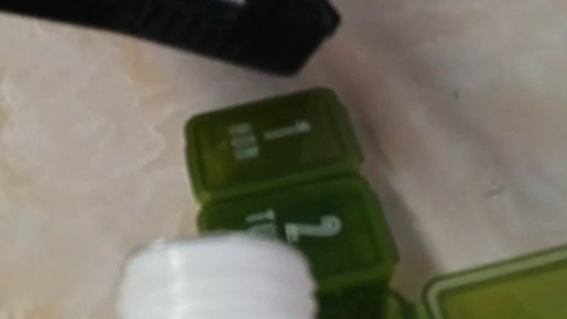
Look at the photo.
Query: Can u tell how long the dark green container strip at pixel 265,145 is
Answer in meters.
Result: 0.040 m.
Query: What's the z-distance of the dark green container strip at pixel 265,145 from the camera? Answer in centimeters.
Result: 18.2 cm.
